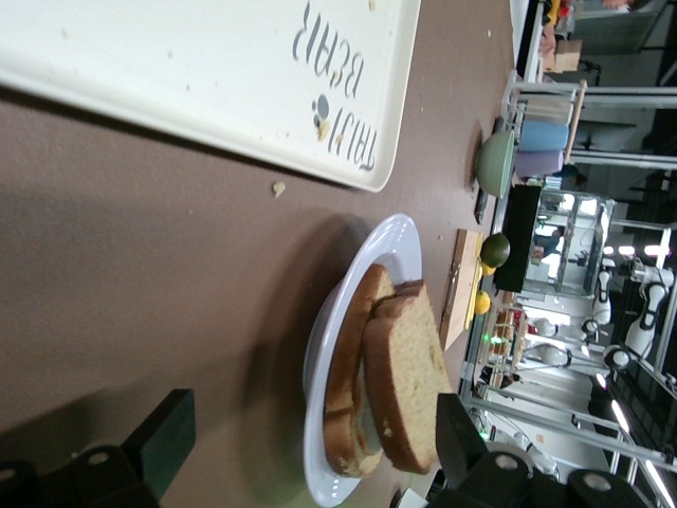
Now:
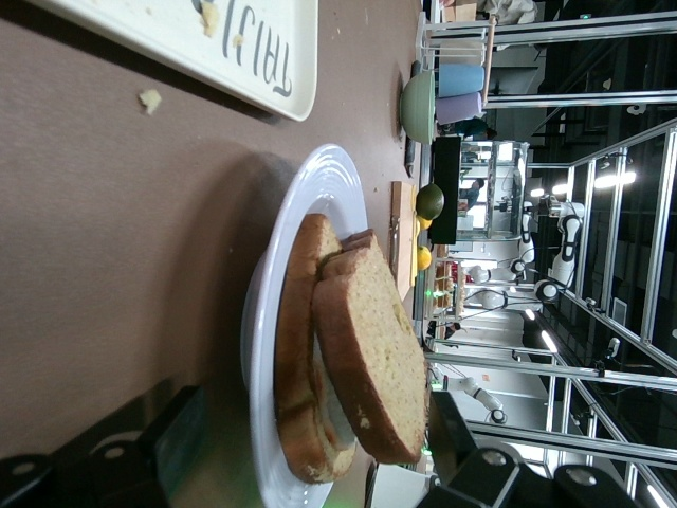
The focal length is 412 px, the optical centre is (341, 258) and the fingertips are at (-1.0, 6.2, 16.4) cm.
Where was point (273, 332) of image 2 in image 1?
[332, 351]
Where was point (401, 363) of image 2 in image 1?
[427, 394]
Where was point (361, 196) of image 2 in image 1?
[418, 252]
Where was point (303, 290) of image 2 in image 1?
[358, 323]
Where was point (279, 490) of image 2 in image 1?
[318, 473]
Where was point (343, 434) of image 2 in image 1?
[371, 442]
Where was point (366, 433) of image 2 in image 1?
[387, 441]
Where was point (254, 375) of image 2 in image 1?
[314, 379]
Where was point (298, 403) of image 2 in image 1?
[340, 408]
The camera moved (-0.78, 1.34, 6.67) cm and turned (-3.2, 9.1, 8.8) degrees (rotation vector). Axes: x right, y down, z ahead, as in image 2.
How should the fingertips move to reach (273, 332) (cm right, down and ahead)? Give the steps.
Match in image 1: (332, 351)
Lens distortion: small
With the camera's turn undone = (332, 351) rotated by (3.2, -9.1, -8.8) degrees = (279, 334)
Disparity in x = 279 - 273 = 6 px, too small to triangulate
Depth by eye ≈ 17.5 cm
Right of the camera = (x - centre x) × depth / focal length = (273 - 341) × 17.5 / 412 = -2.9 cm
Down from the camera = (y - centre y) × depth / focal length = (332 - 258) × 17.5 / 412 = 3.1 cm
From the fingertips = (right, down, depth) - fingertips = (-2.9, 3.1, 17.5) - (-1.0, 6.2, 16.4) = (-1.9, -3.1, 1.1) cm
Would the fingertips close on that exact spot? no
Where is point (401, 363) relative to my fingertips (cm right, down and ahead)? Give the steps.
Match in image 1: (427, 394)
Lens distortion: small
With the camera's turn undone = (427, 394) rotated by (3.2, -9.1, -8.8) degrees = (377, 357)
Disparity in x = 377 - 401 = -24 px
Pixels from centre = 377 - 341 = 36 px
Depth = (focal length × move right - pixels from centre × move ahead) / disparity = (412 × (-0.78) - 36 × 6.67) / (-24) = (-321.36 - 240.12) / (-24) = -561.48 / (-24) = 23.4 cm
Right of the camera = (x - centre x) × depth / focal length = (401 - 341) × 23.4 / 412 = 3.4 cm
Down from the camera = (y - centre y) × depth / focal length = (363 - 258) × 23.4 / 412 = 6.0 cm
From the fingertips = (right, down, depth) - fingertips = (3.4, 6.0, 23.4) - (-1.0, 6.2, 16.4) = (4.4, -0.2, 7.0) cm
Would the fingertips close on that exact spot? no
